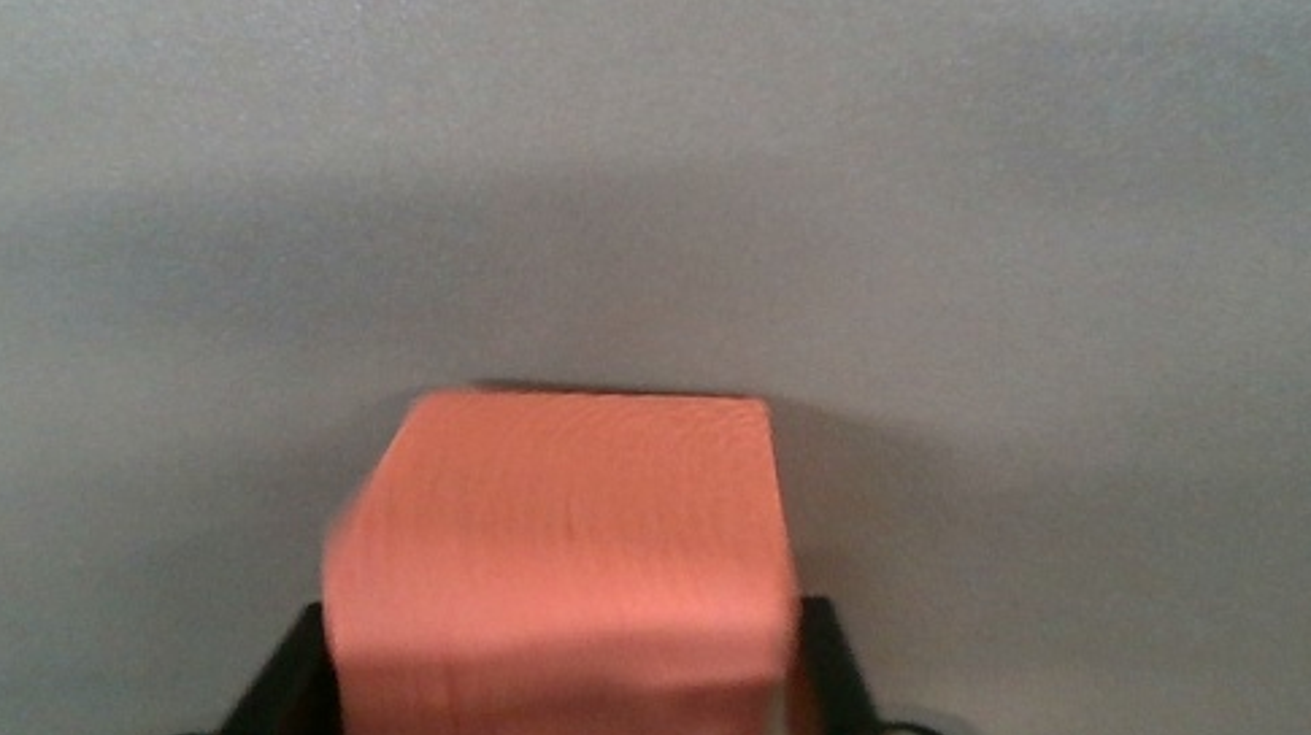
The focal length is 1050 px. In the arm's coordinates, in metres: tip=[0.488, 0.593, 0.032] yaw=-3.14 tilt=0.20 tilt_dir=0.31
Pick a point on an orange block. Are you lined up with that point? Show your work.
Orange block: at (569, 649)
Spot straight below the gripper: (570, 638)
Offset right in the picture ≈ 0.006 m
Offset up in the picture ≈ 0.014 m
Picture right, in the arm's axes = (cos(yaw), sin(yaw)) = (cos(-3.14), sin(-3.14)) = (-1.000, -0.002)
Picture up, in the arm's axes = (-sin(yaw), cos(yaw)) = (0.002, -1.000)
Move = offset right · picture right + offset up · picture up = 0.006 · (-1.000, -0.002) + 0.014 · (0.002, -1.000) = (-0.006, -0.014) m
New position = tip + move = (0.488, 0.593) + (-0.006, -0.014) = (0.482, 0.579) m
Length of the move = √((-0.006)² + (-0.014)²) = 0.015 m
Lined up (within 0.02 m)? 0.015 < 0.02, so yes
